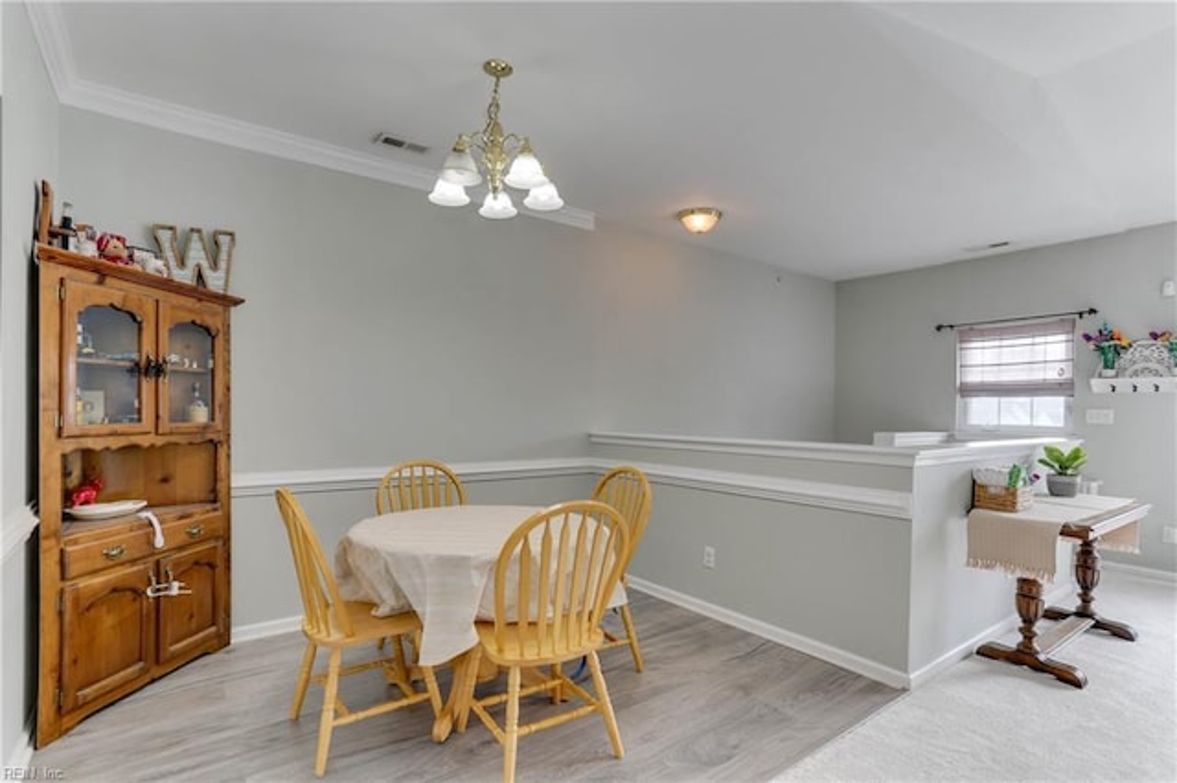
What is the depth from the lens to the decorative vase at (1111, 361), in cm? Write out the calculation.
Edge pixels: (1109, 341), (1109, 377)
True size across the line of sight ≈ 27.9 cm
Size in pixels = 377 - 341 = 36 px
Focal length ≈ 610 px
Depth = focal length × true size / size in pixels = 610 × 27.9 / 36 = 472.8 cm
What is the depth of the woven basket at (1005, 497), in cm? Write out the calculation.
Edge pixels: (971, 495), (1031, 500)
True size across the line of sight ≈ 28.4 cm
Size in pixels = √((1031 - 971)² + (500 - 495)²) = 60 px
Depth = focal length × true size / size in pixels = 610 × 28.4 / 60 = 288.7 cm
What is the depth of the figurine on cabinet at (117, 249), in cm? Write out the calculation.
Edge pixels: (97, 249), (131, 249)
True size across the line of sight ≈ 14.0 cm
Size in pixels = 131 - 97 = 34 px
Depth = focal length × true size / size in pixels = 610 × 14.0 / 34 = 251.2 cm
